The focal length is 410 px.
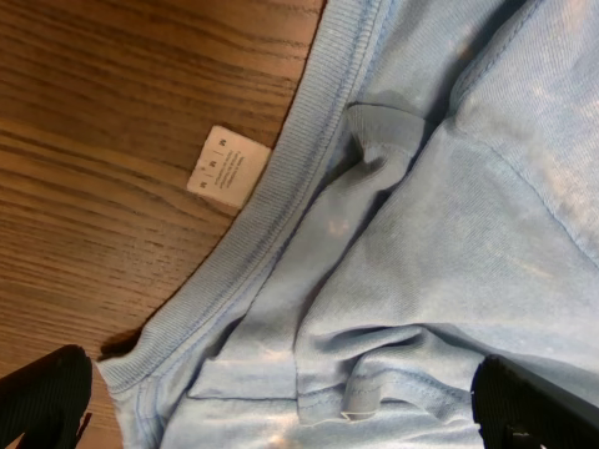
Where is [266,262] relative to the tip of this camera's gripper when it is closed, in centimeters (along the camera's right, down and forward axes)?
(-0.9, -1.9, 6.9)

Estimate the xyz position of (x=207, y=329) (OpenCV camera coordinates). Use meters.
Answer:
(-0.040, 0.046, 0.176)

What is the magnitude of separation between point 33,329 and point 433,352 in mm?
177

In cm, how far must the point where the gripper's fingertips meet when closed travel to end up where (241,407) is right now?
11.6

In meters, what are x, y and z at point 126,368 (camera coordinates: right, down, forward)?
(-0.079, 0.066, 0.180)

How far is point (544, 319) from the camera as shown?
169mm

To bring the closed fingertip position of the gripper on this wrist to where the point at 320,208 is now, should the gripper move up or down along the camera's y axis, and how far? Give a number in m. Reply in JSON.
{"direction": "up", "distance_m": 0.040}

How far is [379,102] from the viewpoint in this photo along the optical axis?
0.455 ft

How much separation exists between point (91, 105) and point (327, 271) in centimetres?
10.6

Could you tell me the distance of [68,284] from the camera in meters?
0.166

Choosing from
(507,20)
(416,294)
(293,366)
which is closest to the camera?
(507,20)

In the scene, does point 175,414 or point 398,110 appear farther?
point 175,414

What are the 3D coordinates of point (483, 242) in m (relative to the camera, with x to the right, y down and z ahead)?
(0.067, 0.007, 0.149)

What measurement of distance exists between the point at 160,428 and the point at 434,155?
0.598ft

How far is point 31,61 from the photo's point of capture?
12.6 cm

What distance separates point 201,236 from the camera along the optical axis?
0.161m

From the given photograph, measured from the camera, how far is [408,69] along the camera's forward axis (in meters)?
0.134

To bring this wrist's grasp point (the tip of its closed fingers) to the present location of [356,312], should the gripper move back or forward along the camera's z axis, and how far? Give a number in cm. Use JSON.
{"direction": "forward", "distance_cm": 7.0}

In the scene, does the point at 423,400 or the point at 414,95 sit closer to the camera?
the point at 414,95

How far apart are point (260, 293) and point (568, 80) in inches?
5.23

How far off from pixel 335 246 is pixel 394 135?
4.9 cm

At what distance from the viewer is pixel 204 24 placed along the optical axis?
12.5 centimetres

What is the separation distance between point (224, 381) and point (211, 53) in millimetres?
140

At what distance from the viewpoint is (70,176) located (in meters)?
0.144

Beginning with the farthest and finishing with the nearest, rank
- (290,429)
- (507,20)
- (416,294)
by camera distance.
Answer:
(290,429) > (416,294) > (507,20)

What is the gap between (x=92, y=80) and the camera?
13.0cm

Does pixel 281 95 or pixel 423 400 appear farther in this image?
pixel 423 400
